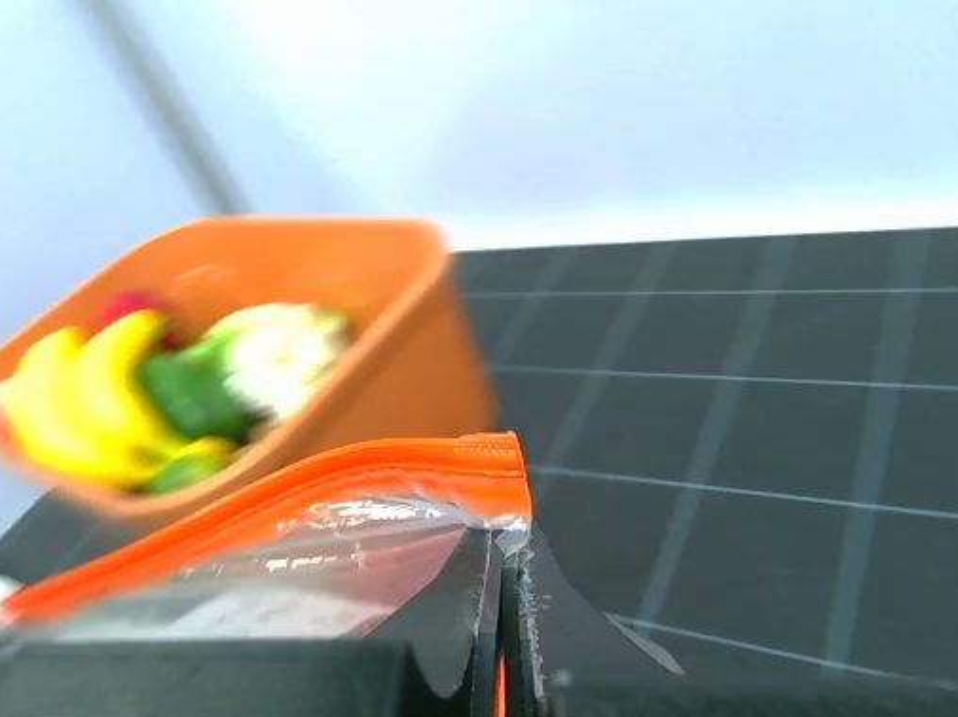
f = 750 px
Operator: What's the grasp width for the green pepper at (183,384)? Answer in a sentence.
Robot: The true width of the green pepper at (183,384) is 4.8 cm.
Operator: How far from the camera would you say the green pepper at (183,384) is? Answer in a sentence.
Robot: In this image, the depth of the green pepper at (183,384) is roughly 53.6 cm.
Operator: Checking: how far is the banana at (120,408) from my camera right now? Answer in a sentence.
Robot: Judging by eye, the banana at (120,408) is 48.7 cm from the camera.
